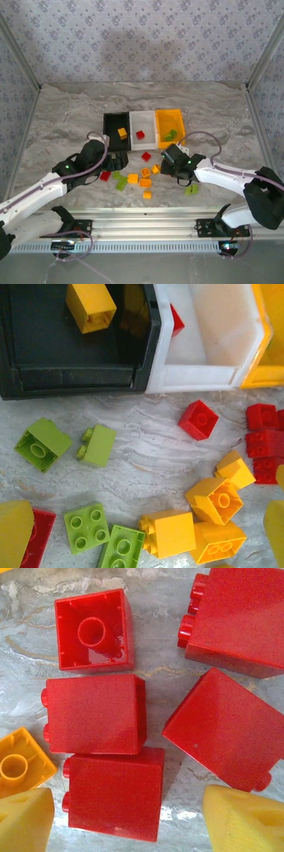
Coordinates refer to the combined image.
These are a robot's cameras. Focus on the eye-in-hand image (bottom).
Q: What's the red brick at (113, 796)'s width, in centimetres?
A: About 3.9 centimetres.
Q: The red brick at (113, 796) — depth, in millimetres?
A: Roughly 93 millimetres.
